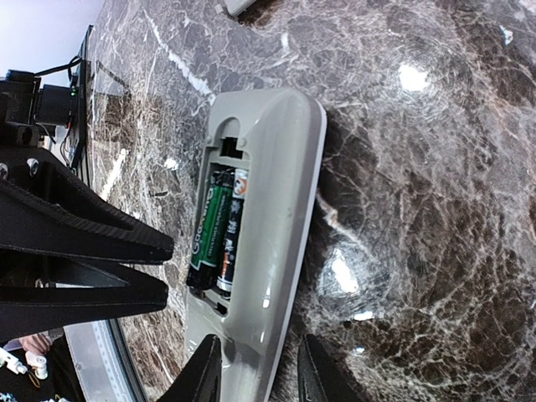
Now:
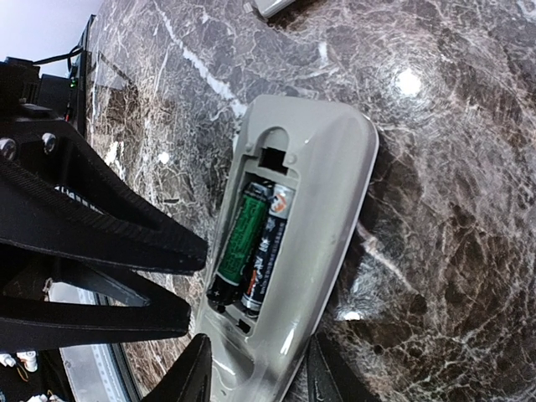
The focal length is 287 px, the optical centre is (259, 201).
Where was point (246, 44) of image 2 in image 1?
[221, 43]
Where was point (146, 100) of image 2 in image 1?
[138, 103]
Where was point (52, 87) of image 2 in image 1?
[54, 97]
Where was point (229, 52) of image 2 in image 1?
[206, 51]
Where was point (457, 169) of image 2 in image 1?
[410, 137]
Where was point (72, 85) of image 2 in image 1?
[73, 93]
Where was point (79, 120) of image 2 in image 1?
[80, 127]
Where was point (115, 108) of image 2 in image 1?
[112, 112]
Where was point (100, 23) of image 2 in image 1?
[97, 33]
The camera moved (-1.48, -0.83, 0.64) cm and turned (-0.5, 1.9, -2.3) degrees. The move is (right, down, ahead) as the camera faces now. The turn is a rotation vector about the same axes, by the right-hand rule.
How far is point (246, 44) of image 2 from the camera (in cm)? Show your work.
Match in image 1: (221, 43)
Lens distortion: too large to triangulate
Estimated depth ≈ 12.4 cm
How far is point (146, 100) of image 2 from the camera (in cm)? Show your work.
Match in image 1: (138, 103)
Lens distortion: too large to triangulate
Estimated depth ≈ 19.1 cm
